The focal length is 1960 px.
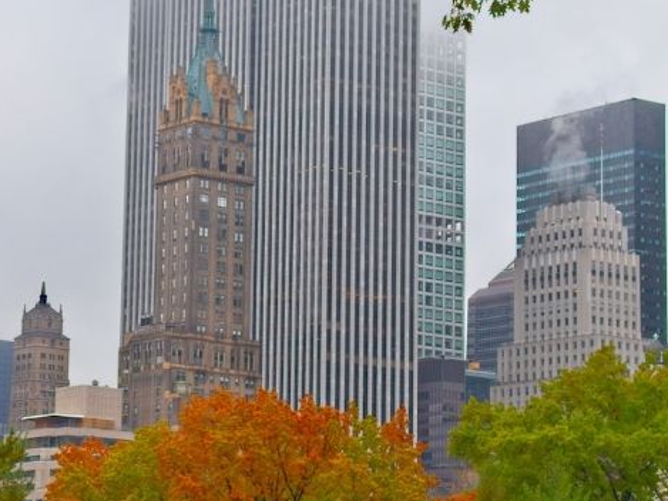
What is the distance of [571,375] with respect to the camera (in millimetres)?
75859

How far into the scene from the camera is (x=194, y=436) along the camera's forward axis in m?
47.3

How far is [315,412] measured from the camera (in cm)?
4748

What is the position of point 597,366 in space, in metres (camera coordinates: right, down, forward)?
(9.94, 4.41, 76.35)

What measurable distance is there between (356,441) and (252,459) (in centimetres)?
278

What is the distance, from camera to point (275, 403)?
157 feet

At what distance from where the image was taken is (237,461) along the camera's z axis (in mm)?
46431

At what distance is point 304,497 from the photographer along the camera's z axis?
153ft

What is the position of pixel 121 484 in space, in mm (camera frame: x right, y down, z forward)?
(-5632, 6242, 51975)

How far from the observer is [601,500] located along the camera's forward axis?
234ft

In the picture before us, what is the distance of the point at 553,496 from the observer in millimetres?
68755

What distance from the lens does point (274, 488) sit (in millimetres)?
46478

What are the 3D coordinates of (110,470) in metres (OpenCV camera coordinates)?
(-6.24, 6.17, 54.61)
